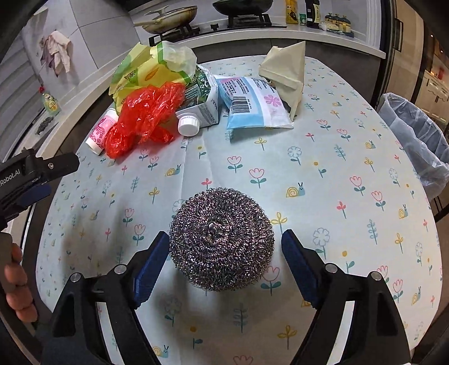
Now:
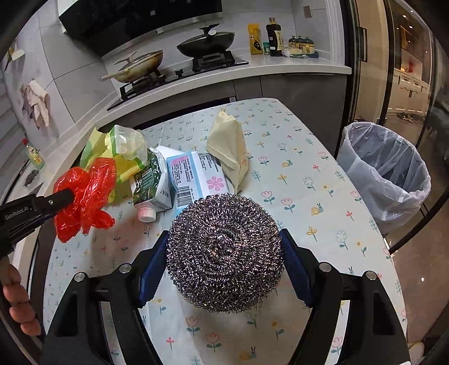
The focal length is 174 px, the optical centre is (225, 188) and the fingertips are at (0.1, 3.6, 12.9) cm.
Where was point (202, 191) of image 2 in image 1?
[260, 104]
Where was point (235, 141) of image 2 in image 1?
[299, 63]
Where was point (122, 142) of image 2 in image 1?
[171, 52]
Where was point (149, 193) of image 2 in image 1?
[198, 99]
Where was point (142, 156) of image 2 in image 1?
[190, 70]
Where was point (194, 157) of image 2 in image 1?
[247, 79]
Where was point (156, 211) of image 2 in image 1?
[200, 124]
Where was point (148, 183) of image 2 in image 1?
[193, 96]
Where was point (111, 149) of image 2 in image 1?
[157, 57]
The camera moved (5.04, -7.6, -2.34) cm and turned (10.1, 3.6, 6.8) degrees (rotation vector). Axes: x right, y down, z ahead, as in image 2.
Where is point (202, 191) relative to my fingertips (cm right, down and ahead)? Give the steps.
Match in image 1: (260, 104)
Lens distortion: too large to triangulate
Estimated depth ≈ 23.4 cm
Right of the camera = (x - centre x) · depth / focal length = (202 - 225) · 23.4 / 174 = -3.1 cm
Down from the camera = (y - centre y) · depth / focal length = (191 - 188) · 23.4 / 174 = 0.4 cm
From the fingertips = (right, down, depth) - fingertips = (-3.1, 0.4, 23.4) - (0.1, 3.6, 12.9) = (-3.2, -3.2, 10.5) cm
Between the fingers? no
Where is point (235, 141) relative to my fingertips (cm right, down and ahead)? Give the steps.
Match in image 1: (299, 63)
Lens distortion: too large to triangulate
Estimated depth ≈ 20.9 cm
Right of the camera ≈ 1.2 cm
Down from the camera ≈ -5.8 cm
From the fingertips = (right, down, depth) - fingertips = (1.2, -5.8, 20.9) - (0.1, 3.6, 12.9) = (1.1, -9.4, 8.0) cm
Between the fingers? no
